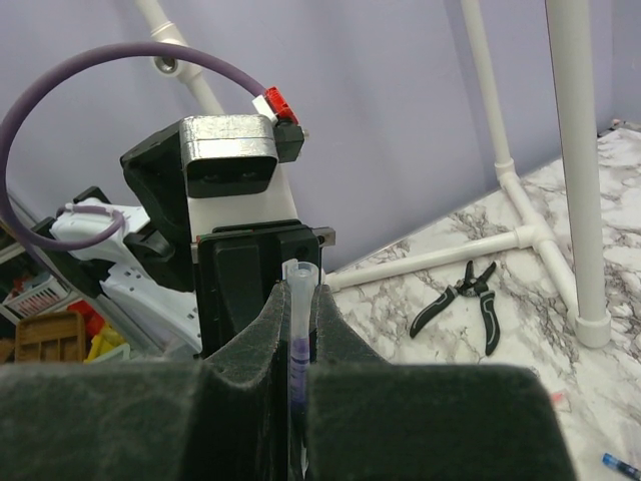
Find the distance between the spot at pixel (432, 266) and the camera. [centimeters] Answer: 64.9 centimeters
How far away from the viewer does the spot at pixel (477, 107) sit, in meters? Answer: 0.710 meters
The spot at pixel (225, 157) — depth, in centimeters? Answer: 16.9 centimeters
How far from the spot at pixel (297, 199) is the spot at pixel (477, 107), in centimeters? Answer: 36.7 centimeters
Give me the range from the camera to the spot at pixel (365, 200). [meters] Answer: 0.749 meters
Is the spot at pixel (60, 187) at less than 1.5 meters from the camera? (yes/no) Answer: Yes
